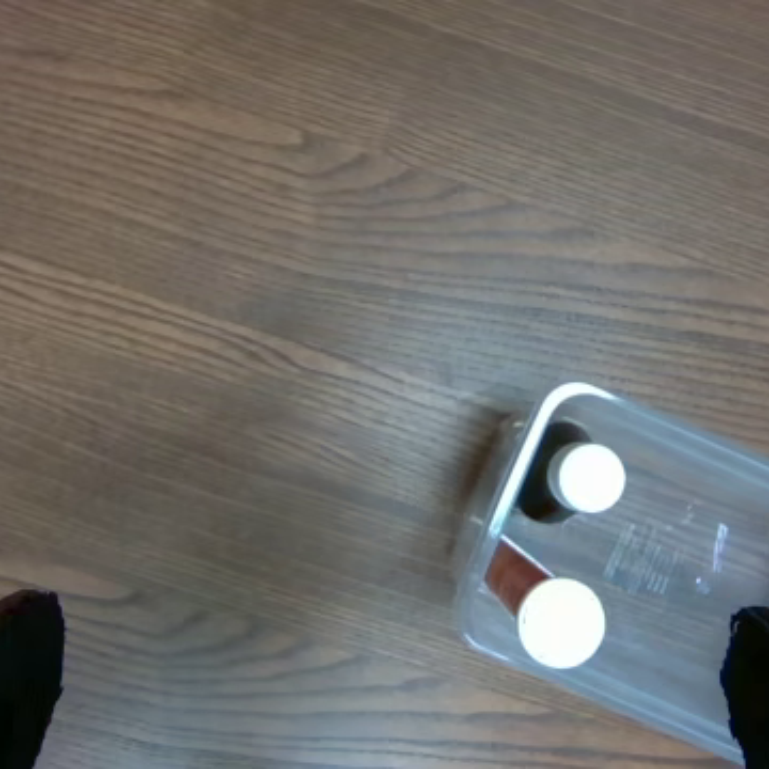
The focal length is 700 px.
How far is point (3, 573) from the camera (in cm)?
38.6
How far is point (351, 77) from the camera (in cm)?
41.7
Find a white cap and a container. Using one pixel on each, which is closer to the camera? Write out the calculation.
White cap: pixel (562, 618), depth ≈ 26.4 cm
Container: pixel (727, 535), depth ≈ 41.9 cm
Comparison: 26.4 < 41.9
Closer: white cap
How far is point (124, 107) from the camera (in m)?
0.41
